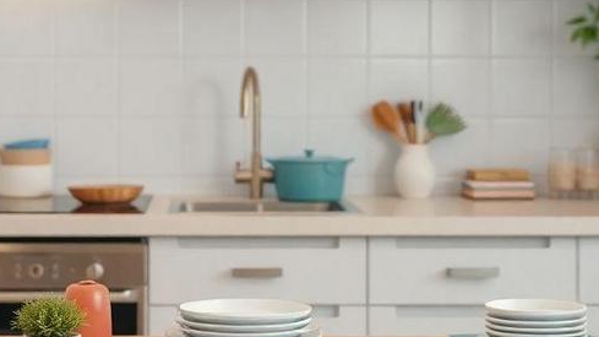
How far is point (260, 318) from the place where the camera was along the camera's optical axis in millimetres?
2115

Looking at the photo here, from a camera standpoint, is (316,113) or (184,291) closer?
(184,291)

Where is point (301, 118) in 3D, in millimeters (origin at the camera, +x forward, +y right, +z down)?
(4388, 7, -160)

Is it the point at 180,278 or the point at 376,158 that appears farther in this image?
the point at 376,158

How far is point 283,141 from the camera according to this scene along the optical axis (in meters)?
4.39

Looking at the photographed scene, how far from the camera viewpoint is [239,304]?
2.22 metres

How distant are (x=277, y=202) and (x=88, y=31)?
0.81 metres

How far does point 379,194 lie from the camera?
4417 millimetres

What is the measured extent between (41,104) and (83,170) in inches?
9.8

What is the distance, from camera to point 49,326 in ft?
6.69

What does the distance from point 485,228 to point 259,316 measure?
1.72m

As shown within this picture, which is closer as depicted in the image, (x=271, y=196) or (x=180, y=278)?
(x=180, y=278)

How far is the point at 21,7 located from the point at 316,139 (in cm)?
102

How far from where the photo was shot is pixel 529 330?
229cm

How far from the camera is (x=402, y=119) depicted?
432 cm

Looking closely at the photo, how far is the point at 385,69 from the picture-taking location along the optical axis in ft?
14.4

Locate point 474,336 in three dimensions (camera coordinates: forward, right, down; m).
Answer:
(2.45, 0.30, 0.29)

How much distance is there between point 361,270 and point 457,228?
28 cm

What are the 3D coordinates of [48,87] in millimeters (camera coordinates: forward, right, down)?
(4325, -795, -255)

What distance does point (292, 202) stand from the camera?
165 inches

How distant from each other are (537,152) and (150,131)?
4.05 ft
